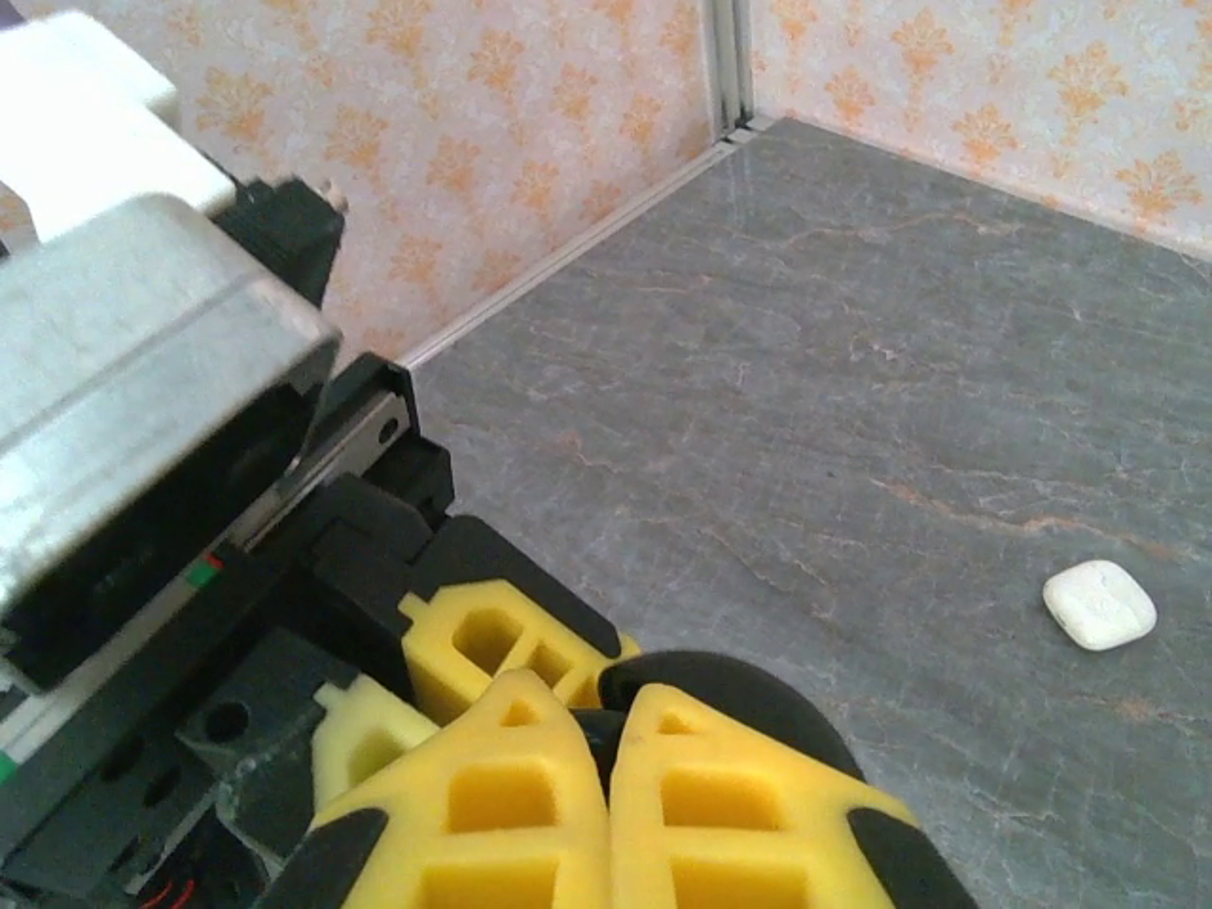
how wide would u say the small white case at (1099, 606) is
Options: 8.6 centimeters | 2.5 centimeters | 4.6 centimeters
4.6 centimeters
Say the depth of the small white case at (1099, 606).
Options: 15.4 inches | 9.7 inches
15.4 inches
